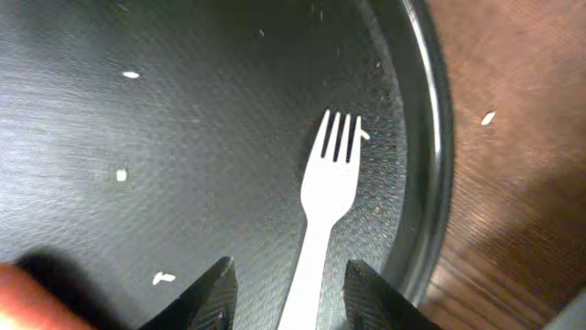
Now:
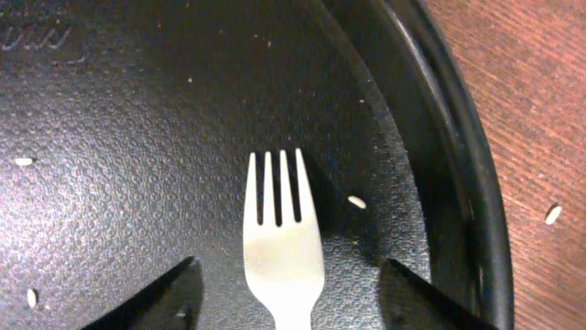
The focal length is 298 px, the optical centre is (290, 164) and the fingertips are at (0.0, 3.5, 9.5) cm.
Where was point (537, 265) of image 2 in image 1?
[475, 154]
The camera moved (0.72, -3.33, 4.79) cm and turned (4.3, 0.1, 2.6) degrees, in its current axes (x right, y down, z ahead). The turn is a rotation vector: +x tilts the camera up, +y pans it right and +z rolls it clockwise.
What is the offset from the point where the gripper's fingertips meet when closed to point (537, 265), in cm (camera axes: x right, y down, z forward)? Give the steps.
Match in image 1: (475, 154)
Lens distortion: small
Without the rotation = (475, 154) rotated by (-4.3, -0.1, -2.6) degrees = (474, 168)
Disparity in y = 168 - 265 = -97 px
Pixels from centre = 168 - 164 = 4 px
Depth = (focal length * move down - pixels from centre * move ahead) / disparity = (298 * (-3.33) - 4 * 4.79) / (-97) = (-992.34 - 19.16) / (-97) = -1011.5 / (-97) = 10.4 cm
Right of the camera: about 8.8 cm
Down from the camera: about 3.6 cm
From the fingertips = (right, down, depth) - fingertips = (8.8, 3.6, 10.4) - (0.0, 3.5, 9.5) = (8.8, 0.1, 0.9) cm
Is that point where the fingertips would close? no
